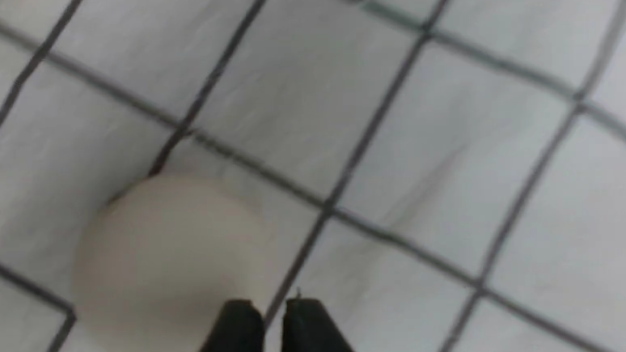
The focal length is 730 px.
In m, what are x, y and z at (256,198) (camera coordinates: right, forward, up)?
(-0.013, 0.163, -0.005)

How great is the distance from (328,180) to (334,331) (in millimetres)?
65

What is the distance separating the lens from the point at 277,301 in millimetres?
158

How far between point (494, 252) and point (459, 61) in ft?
0.146

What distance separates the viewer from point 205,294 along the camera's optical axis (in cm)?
15.5

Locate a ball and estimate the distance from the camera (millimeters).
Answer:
(167,273), 154 millimeters

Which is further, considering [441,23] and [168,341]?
[441,23]

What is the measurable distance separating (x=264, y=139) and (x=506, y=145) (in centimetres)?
5.4

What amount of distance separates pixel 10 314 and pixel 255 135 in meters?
0.067

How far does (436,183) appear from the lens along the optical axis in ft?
0.544

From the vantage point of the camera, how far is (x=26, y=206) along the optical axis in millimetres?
160

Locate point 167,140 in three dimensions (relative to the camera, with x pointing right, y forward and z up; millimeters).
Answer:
(-33, 164, 8)

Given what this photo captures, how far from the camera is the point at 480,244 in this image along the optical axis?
164mm

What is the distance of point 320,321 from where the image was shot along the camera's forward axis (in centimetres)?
10.6

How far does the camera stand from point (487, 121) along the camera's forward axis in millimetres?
169

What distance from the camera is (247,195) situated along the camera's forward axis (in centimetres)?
16.3

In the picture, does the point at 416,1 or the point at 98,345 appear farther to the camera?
the point at 416,1
